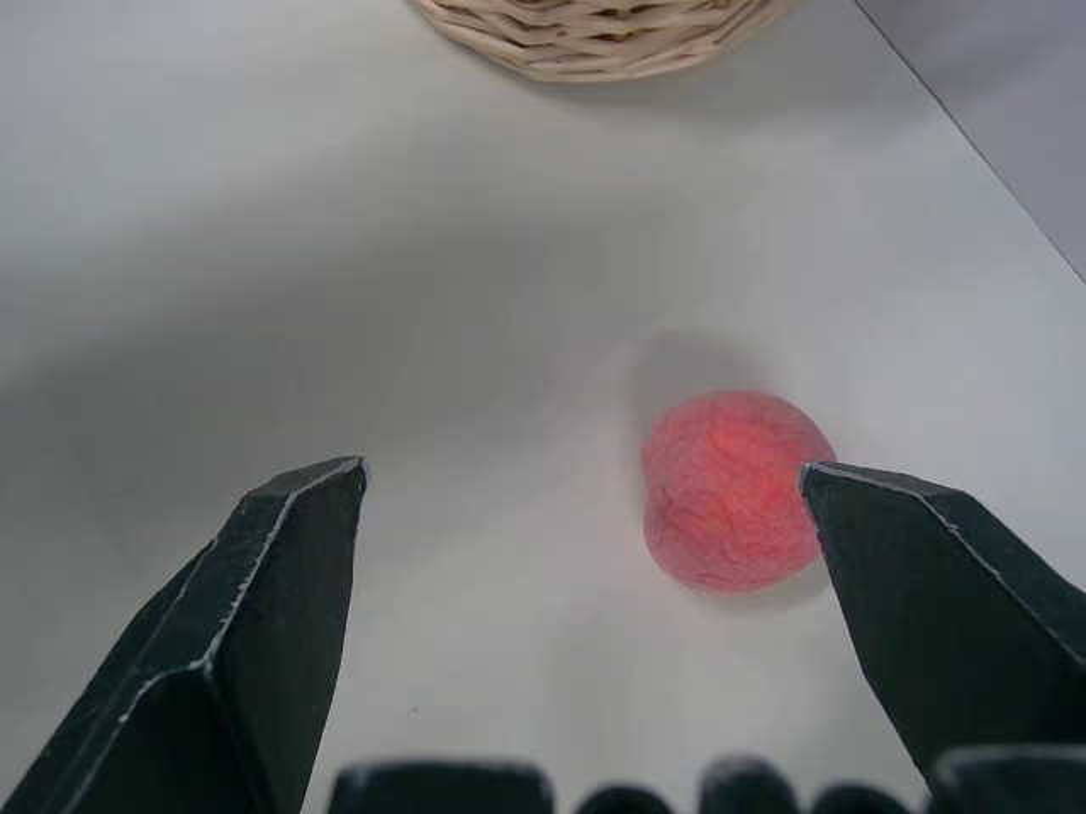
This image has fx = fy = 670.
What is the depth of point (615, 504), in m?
0.21
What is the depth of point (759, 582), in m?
0.18
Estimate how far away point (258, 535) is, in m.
0.07
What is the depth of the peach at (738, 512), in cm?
18.2
